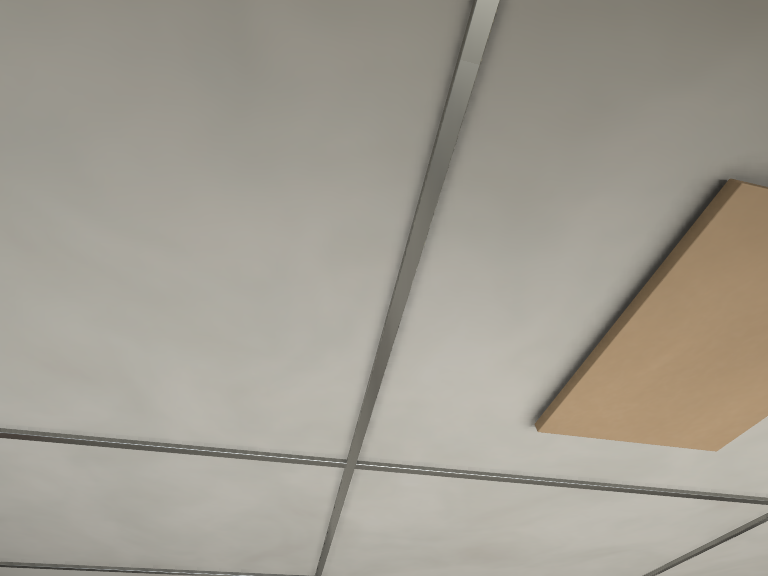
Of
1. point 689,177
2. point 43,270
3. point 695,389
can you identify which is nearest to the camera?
point 689,177

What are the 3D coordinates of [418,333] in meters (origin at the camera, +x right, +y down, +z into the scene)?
(0.060, 0.080, 0.602)

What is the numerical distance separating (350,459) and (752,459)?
1.022 metres

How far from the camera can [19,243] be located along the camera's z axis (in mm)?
488

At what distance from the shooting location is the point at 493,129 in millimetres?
410

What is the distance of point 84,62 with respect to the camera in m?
0.365

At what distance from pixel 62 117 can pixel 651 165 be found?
71.1cm

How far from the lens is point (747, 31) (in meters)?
0.358

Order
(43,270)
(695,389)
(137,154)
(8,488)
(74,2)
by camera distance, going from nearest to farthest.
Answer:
1. (74,2)
2. (137,154)
3. (43,270)
4. (695,389)
5. (8,488)

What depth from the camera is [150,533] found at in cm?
109.2

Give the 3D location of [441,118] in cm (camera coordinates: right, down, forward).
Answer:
(6.7, -19.7, 39.9)

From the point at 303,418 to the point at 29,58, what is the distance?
678 mm

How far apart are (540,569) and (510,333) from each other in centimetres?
133.6

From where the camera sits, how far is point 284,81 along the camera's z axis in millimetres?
378

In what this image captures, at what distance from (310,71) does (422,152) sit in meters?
0.153

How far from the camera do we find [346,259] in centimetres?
51.2

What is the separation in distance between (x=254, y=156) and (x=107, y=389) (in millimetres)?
586

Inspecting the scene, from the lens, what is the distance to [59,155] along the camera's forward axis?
41.9cm

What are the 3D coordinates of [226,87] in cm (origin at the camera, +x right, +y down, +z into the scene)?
(-17.4, -22.1, 38.0)

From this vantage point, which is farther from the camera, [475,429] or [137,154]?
[475,429]

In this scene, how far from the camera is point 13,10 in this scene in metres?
0.339

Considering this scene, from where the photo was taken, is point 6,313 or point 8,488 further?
point 8,488

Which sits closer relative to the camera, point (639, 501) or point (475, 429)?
point (475, 429)
